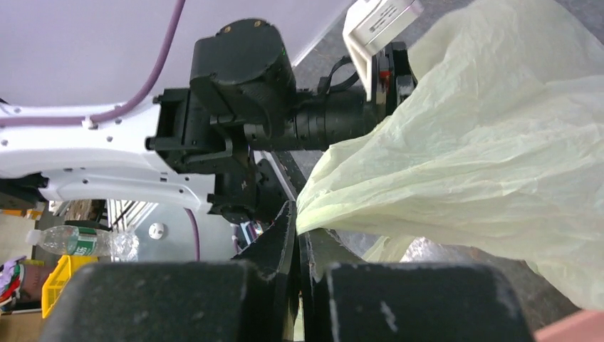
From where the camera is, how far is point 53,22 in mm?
486

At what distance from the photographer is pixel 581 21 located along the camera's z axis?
359 mm

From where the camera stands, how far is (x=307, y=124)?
0.254 meters

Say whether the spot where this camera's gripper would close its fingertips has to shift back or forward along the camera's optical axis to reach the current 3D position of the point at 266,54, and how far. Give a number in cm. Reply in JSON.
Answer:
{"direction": "forward", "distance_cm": 5.2}

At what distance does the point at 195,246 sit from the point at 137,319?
617 mm

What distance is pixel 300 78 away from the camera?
2.033 feet

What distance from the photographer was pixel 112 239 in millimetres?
772

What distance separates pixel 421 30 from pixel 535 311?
407mm

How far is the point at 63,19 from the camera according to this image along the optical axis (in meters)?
0.489

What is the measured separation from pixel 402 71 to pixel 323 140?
8.6 centimetres

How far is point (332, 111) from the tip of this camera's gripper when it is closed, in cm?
12.1

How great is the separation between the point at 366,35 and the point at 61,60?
571 mm

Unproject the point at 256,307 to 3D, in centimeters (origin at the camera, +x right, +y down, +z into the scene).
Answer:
(-0.6, 1.8, 4.1)

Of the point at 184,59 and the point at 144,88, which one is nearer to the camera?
the point at 144,88

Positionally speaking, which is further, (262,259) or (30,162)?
(30,162)

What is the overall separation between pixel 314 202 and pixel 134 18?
1.901ft

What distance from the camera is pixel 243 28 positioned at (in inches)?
8.32

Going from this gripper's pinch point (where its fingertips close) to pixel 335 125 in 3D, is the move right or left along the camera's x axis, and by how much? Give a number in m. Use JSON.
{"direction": "right", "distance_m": 0.029}

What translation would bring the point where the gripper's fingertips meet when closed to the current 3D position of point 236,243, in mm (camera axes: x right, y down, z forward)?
(-121, 117, 433)

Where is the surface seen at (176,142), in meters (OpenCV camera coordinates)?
(-0.109, -0.026, 0.271)

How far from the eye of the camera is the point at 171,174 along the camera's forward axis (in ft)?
1.313

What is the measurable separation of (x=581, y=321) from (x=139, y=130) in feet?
1.417

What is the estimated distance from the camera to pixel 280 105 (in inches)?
9.15

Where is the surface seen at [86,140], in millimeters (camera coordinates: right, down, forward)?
(-196, -30, 279)

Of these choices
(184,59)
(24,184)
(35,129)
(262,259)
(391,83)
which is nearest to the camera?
(262,259)

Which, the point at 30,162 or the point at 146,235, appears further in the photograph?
the point at 146,235

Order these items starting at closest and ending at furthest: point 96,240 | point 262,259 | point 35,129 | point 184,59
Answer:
1. point 262,259
2. point 35,129
3. point 184,59
4. point 96,240
